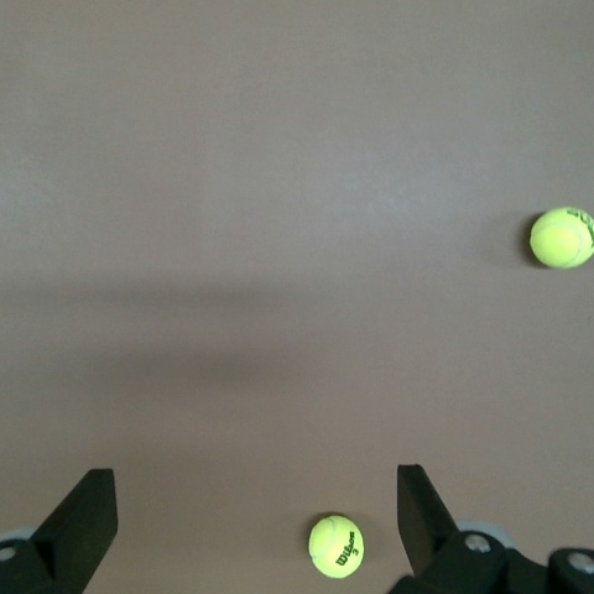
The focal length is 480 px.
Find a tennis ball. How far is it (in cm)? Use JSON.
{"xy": [334, 545], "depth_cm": 57.2}
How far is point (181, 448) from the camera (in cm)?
61.6
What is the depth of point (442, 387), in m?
0.596
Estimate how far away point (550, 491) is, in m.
0.611
